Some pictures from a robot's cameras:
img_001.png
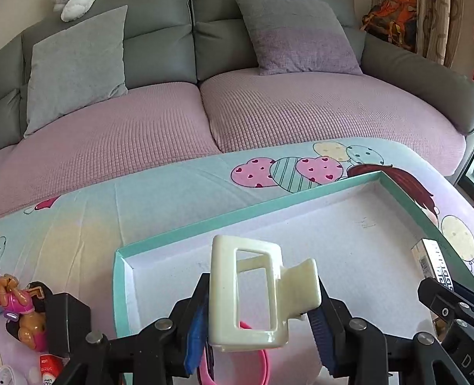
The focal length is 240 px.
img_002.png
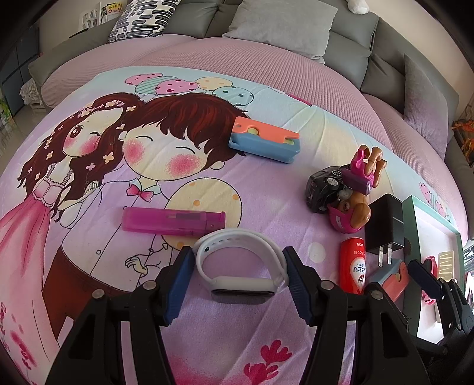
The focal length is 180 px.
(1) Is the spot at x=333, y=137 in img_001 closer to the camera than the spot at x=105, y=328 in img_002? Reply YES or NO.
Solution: NO
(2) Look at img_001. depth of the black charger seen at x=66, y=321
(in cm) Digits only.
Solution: 12.9
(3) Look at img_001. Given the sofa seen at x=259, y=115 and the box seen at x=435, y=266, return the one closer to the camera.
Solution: box
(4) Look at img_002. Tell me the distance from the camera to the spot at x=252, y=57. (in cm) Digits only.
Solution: 35.0
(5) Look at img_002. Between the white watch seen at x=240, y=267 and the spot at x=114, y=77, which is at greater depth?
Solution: spot at x=114, y=77
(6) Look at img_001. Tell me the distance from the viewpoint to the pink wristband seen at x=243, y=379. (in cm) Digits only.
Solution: 12.6
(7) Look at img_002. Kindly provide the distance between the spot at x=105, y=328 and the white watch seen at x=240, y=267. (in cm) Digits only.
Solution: 9.6
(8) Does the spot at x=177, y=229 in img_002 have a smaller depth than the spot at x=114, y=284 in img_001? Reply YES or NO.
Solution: YES
